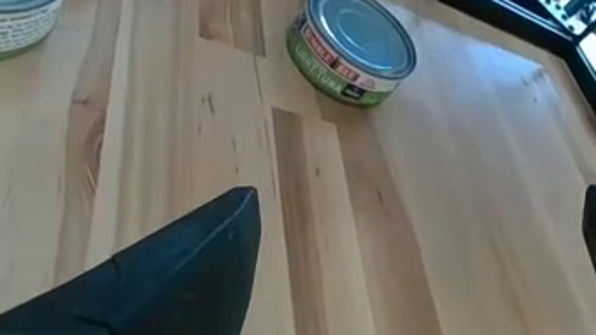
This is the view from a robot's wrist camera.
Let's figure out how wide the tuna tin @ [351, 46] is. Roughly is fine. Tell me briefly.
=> 0.08 meters or so.
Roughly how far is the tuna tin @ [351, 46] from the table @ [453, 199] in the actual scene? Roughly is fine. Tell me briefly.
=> Looks like 0.12 meters.
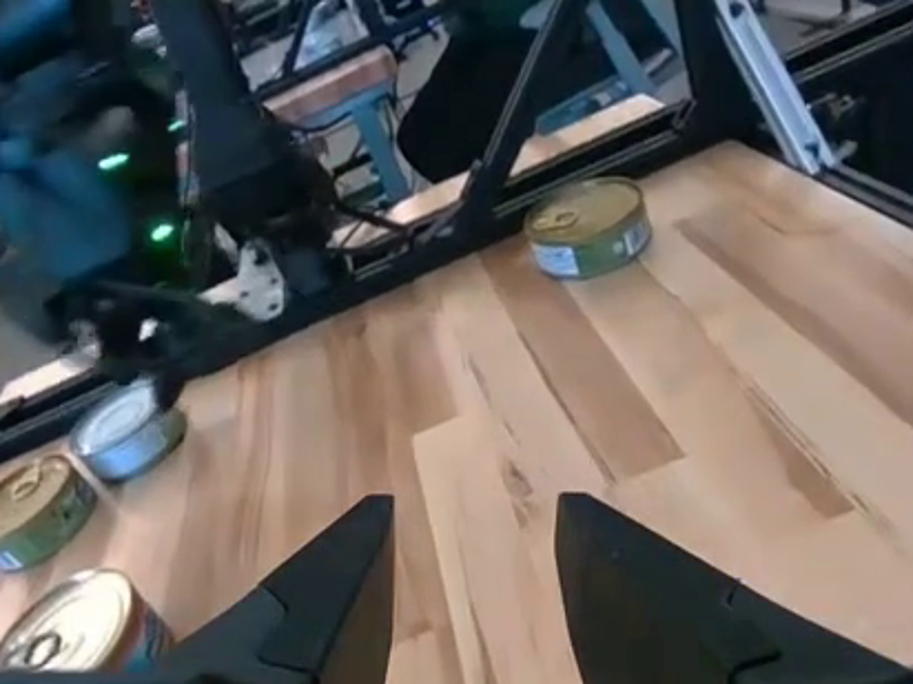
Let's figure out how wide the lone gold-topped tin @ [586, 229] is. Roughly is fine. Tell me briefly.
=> 0.08 meters or so.
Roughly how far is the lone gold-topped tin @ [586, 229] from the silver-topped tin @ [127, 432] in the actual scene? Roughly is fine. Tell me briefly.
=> Looks like 0.36 meters.
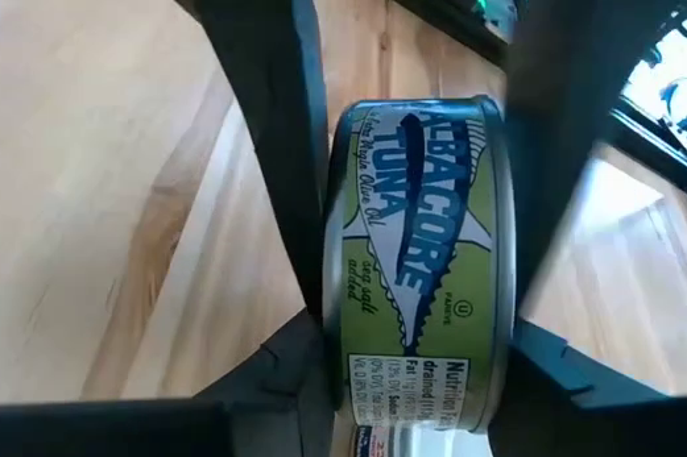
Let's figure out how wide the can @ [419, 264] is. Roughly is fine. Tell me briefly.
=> 0.03 meters or so.
